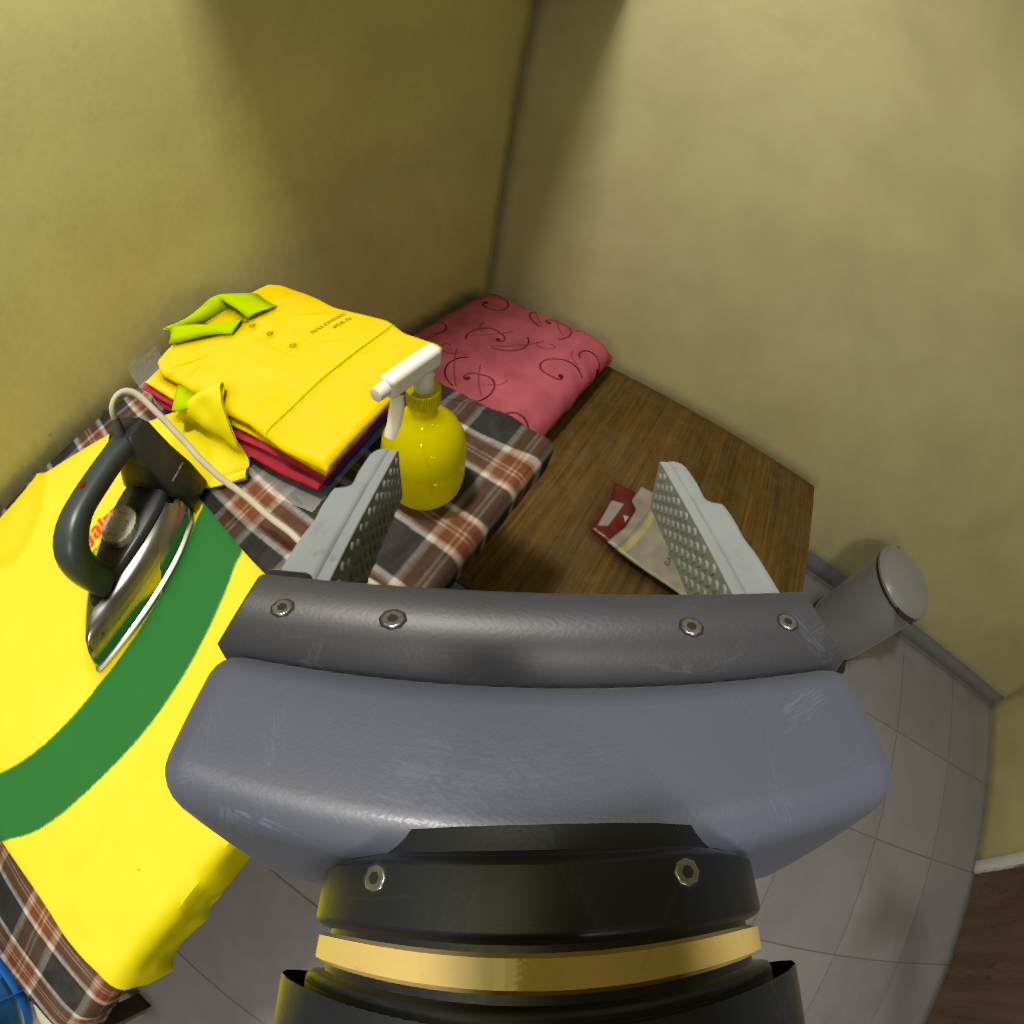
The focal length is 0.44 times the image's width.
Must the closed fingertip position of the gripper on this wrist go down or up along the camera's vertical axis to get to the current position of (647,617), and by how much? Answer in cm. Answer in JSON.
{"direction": "down", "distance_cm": 3.1}

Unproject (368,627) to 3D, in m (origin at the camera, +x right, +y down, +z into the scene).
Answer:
(-0.023, 0.019, 0.069)

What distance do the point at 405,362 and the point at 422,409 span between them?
0.05m

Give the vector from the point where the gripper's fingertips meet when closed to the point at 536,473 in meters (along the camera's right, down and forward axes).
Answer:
(0.023, -0.034, 0.373)

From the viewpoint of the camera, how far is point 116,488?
1.335 ft

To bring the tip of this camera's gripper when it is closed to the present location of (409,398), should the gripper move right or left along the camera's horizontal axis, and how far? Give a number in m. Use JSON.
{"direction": "left", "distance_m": 0.093}

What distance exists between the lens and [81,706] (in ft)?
0.86

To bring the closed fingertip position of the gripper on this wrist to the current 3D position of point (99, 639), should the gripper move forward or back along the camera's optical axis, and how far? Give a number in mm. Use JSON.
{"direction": "forward", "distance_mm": 121}

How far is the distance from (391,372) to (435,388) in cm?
5.8

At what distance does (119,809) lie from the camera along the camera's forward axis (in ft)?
0.73

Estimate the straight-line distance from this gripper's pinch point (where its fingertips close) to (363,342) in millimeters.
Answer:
464

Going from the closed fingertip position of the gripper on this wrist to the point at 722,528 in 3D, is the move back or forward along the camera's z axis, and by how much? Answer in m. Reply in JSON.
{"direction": "back", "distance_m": 0.043}

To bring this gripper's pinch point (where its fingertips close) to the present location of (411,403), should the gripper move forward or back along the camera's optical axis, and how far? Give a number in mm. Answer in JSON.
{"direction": "forward", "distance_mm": 206}

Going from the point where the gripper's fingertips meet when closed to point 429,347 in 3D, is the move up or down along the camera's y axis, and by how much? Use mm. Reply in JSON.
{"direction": "up", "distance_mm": 121}

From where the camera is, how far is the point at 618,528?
944 millimetres

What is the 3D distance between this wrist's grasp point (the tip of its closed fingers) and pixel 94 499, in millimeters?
387

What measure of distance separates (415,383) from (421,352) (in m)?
0.03

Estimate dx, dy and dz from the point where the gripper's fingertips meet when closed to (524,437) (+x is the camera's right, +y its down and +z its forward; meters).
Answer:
(0.009, -0.079, 0.384)

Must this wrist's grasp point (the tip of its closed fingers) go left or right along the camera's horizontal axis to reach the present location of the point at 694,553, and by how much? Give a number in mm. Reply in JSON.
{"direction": "right", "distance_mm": 47}

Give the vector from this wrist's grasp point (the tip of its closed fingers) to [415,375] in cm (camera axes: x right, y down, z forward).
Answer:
(-8.1, -9.4, 17.1)
